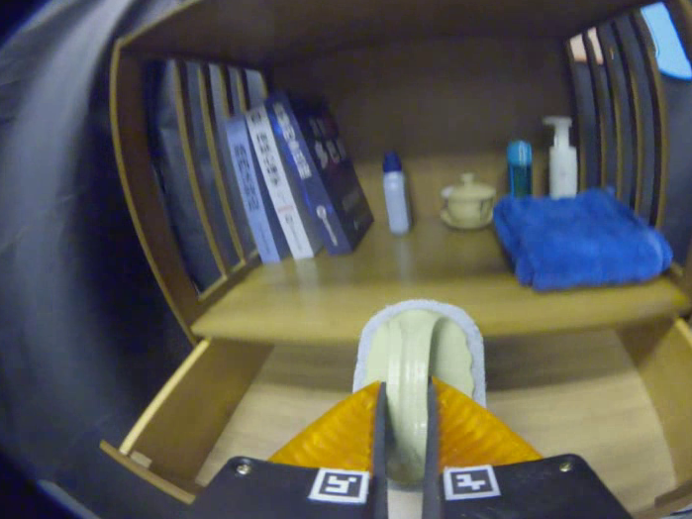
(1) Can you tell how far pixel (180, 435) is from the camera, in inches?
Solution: About 10.5in from the camera.
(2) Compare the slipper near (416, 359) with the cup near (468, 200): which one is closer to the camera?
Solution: It's the slipper.
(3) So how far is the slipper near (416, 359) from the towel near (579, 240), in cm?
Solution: I'd say 24.0cm.
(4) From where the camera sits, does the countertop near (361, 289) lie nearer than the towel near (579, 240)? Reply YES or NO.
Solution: NO
